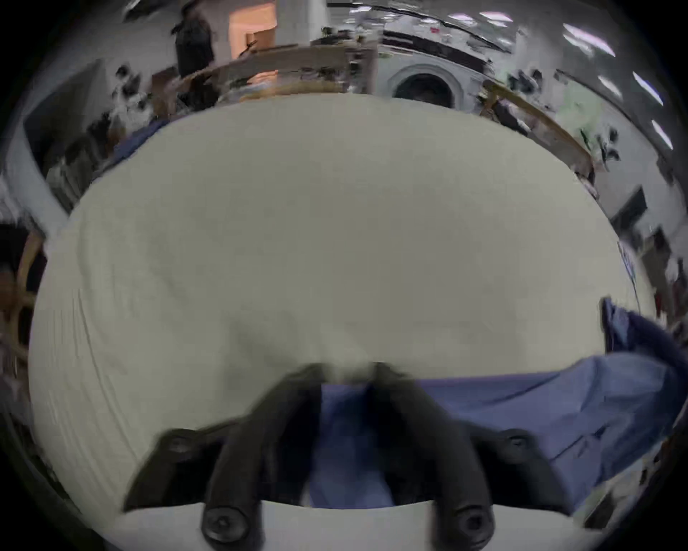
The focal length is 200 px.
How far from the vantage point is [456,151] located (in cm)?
27.9

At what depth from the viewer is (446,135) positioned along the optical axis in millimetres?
311

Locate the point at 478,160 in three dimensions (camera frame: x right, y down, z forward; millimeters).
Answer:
(239, -206, 274)

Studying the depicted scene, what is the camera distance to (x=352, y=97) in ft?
1.39

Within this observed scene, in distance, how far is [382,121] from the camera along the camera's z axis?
0.32 metres

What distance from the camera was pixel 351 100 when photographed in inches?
15.62

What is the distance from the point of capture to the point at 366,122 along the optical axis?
30.7 cm

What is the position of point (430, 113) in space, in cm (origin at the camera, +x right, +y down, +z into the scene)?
(22.5, -42.6, 39.2)

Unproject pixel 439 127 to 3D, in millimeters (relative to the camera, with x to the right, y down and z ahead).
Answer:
(202, -314, 328)

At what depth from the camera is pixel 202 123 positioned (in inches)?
13.57

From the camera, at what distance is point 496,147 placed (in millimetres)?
324

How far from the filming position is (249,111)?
14.19 inches
